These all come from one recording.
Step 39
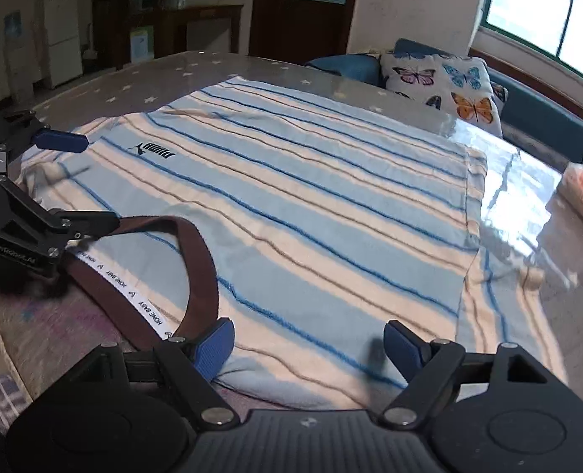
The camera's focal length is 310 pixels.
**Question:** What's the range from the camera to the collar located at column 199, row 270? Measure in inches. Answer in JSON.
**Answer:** {"answer_in": 7.4}

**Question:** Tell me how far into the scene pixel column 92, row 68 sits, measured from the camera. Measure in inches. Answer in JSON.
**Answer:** {"answer_in": 131.9}

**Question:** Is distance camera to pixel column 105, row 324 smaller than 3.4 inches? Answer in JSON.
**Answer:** {"answer": false}

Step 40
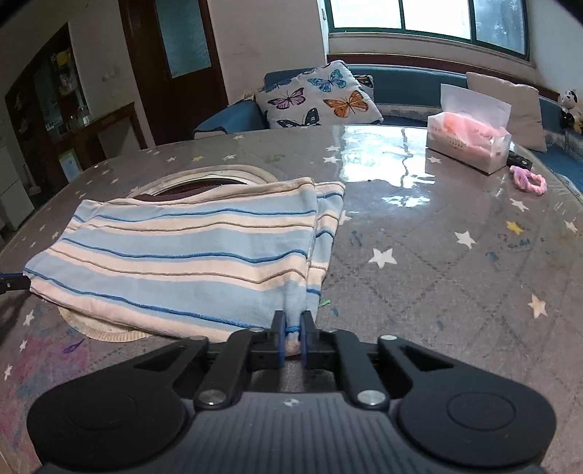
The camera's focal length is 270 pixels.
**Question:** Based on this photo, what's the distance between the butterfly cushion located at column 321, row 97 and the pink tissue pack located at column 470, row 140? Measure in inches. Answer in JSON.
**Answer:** {"answer_in": 48.4}

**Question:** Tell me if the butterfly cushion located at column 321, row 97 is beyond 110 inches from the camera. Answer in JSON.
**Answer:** {"answer": false}

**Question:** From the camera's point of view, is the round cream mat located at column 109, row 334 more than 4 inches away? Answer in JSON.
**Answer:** {"answer": true}

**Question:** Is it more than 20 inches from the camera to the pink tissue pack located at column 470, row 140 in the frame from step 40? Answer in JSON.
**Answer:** {"answer": false}

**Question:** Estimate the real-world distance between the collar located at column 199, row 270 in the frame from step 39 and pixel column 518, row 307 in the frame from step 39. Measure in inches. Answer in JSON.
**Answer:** {"answer_in": 8.9}

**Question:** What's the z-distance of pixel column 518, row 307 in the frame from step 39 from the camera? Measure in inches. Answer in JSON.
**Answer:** {"answer_in": 7.1}

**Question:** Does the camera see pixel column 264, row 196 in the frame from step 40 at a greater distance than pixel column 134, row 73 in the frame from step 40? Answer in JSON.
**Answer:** {"answer": false}

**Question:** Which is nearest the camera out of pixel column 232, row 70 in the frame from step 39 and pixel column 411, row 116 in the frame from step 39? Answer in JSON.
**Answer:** {"answer": "pixel column 411, row 116 in the frame from step 39"}

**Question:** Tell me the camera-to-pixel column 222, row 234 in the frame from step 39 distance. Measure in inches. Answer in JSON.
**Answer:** {"answer_in": 8.4}

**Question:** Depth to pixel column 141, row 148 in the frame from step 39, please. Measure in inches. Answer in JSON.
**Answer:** {"answer_in": 11.8}

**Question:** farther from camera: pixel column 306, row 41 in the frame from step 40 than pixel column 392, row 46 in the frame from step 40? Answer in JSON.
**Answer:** {"answer": false}

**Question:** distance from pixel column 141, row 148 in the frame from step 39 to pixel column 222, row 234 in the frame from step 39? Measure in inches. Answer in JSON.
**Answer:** {"answer_in": 6.8}

